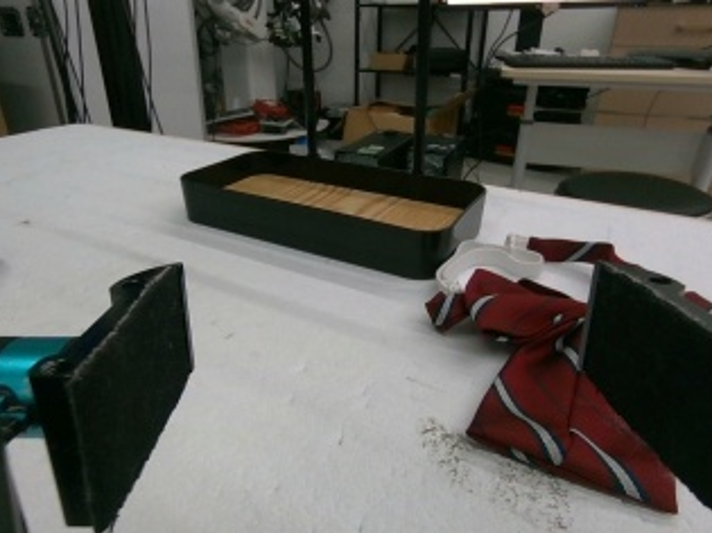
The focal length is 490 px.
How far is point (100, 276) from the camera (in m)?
0.28
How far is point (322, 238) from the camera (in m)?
0.29
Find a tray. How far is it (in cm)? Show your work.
Position in the image: (428, 211)
Edge pixels: (182, 187), (474, 236)
Size in pixels = √((474 − 182)² + (236 − 187)²) = 296 px
Actual size ≈ 19.6 cm
Distance = focal length × actual size ÷ size in pixels = 490 × 19.6 ÷ 296 = 32.4 cm
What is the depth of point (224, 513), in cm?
14.6
